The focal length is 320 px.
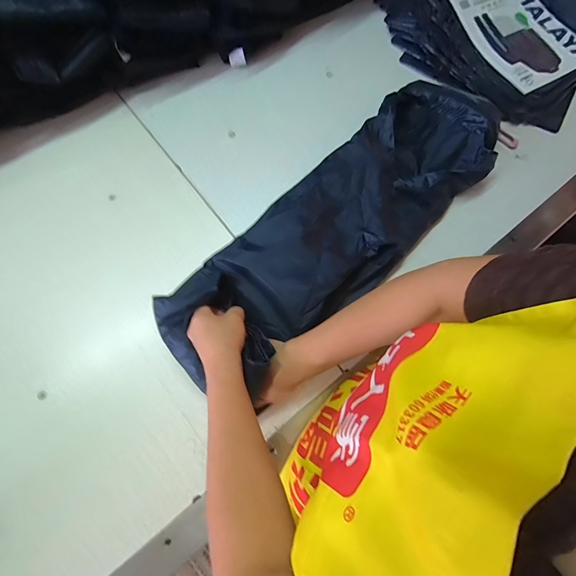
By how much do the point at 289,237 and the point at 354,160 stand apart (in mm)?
174

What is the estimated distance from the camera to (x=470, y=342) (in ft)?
0.74

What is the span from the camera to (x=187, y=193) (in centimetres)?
55.7

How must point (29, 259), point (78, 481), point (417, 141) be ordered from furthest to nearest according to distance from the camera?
1. point (417, 141)
2. point (29, 259)
3. point (78, 481)

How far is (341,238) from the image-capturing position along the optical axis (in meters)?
0.49

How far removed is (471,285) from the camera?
0.937ft

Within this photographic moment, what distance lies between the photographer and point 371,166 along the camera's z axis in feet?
1.69

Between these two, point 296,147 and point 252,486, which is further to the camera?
point 296,147

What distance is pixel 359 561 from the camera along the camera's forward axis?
178mm

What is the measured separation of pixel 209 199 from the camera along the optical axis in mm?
557

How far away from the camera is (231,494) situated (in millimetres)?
288

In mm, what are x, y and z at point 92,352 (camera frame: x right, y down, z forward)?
(-291, 96, 477)

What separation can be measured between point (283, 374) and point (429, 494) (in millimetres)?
252

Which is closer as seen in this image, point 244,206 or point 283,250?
point 283,250

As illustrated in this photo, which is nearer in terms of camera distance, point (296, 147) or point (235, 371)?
point (235, 371)

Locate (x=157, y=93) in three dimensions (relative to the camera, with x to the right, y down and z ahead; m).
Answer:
(-0.249, -0.370, 0.608)

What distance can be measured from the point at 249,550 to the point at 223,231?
0.42 m

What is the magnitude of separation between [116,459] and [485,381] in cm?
47.1

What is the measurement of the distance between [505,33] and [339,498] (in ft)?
2.97

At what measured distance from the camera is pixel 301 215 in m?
0.48

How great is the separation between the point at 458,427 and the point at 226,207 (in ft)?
1.57

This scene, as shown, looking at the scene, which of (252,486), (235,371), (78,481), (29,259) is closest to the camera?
(252,486)

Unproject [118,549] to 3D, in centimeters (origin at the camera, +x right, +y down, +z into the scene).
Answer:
(-22.1, 34.0, 41.5)
